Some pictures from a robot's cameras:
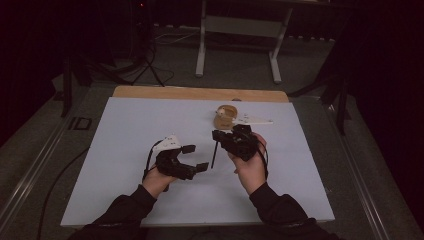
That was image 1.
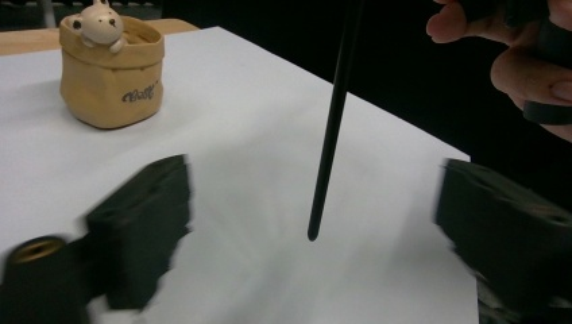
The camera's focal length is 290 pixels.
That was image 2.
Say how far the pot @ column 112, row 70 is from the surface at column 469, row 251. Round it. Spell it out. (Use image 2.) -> Twenty-six centimetres.
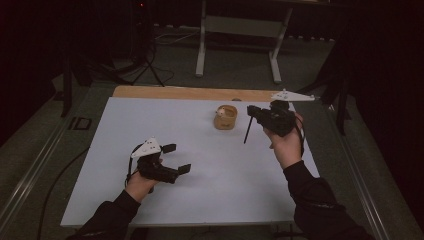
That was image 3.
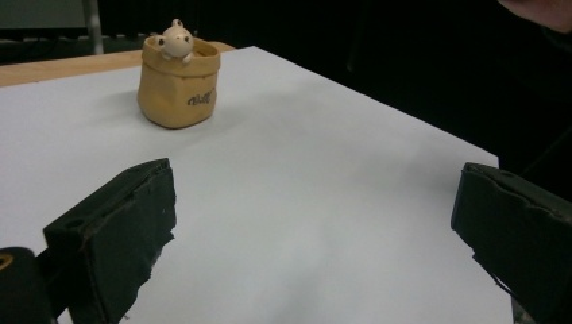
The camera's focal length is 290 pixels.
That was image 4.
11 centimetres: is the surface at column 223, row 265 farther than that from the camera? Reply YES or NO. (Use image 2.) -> YES.
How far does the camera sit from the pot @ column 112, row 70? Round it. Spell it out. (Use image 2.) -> Twenty-three centimetres.
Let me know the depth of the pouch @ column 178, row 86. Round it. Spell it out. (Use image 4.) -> Twenty-nine centimetres.
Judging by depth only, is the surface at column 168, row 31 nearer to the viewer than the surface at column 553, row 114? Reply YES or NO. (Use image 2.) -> NO.
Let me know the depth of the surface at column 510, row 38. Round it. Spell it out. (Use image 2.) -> Seventeen centimetres.
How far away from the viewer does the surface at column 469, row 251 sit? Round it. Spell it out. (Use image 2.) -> Eight centimetres.
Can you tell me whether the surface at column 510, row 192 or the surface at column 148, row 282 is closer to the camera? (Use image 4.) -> The surface at column 510, row 192.
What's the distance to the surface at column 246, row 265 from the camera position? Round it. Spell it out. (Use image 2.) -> Twenty centimetres.
